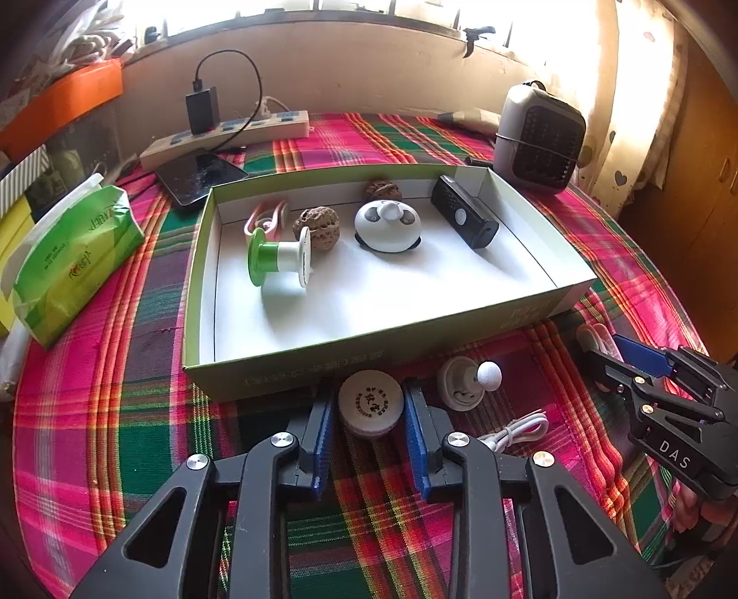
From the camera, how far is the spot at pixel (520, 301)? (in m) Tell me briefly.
Approximately 0.126 meters.
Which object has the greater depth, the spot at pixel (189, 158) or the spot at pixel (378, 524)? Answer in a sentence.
The farther one is the spot at pixel (189, 158).
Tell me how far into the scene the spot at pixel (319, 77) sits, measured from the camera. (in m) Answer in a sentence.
It's roughly 0.378 meters from the lens.
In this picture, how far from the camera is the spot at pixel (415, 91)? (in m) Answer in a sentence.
I'd estimate 0.436 meters.
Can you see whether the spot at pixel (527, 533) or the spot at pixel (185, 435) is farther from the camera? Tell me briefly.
The spot at pixel (185, 435), I'd say.
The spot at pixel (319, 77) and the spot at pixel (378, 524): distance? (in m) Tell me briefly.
Estimated: 0.597 meters.
